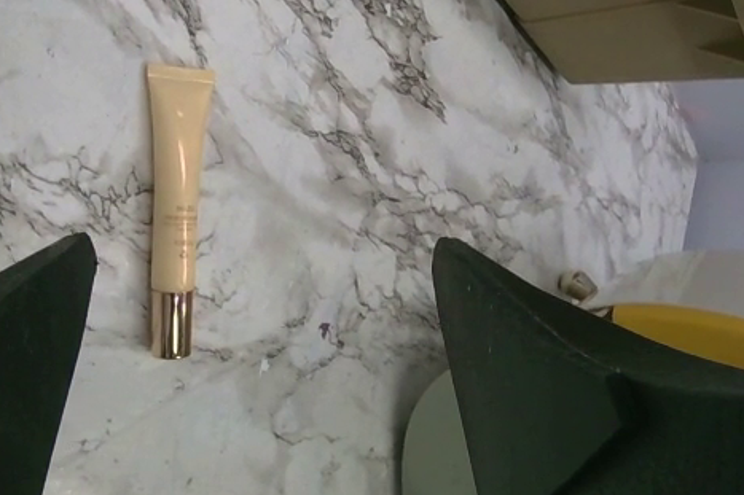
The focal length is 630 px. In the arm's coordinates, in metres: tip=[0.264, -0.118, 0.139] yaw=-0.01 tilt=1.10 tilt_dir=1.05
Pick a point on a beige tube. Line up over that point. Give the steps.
Beige tube: pixel (180, 89)
Where the gripper would land: (42, 226)
Error right in the picture ≈ 0.053 m
Error up in the picture ≈ 0.058 m
Picture right, in the arm's axes = (cos(yaw), sin(yaw)) = (cos(-0.01), sin(-0.01)) = (1.000, -0.010)
Picture up, in the arm's axes = (-sin(yaw), cos(yaw)) = (0.010, 1.000)
Move = error right · picture right + error up · picture up = 0.053 · (1.000, -0.010) + 0.058 · (0.010, 1.000) = (0.054, 0.057) m
Target = tip + move = (0.264, -0.118) + (0.054, 0.057) = (0.318, -0.061) m
Distance to move = √(0.054² + 0.057²) = 0.079 m
Lined up already (within 0.02 m)? 0.079 ≥ 0.02, so no
